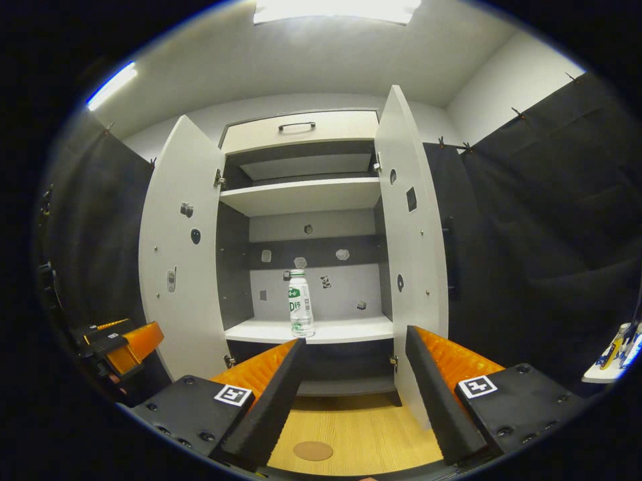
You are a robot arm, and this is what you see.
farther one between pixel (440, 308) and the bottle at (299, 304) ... the bottle at (299, 304)
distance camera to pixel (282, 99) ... 173.3 cm
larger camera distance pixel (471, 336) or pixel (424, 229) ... pixel (471, 336)
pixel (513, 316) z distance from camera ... 71.8 cm
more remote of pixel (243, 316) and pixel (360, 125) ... pixel (243, 316)
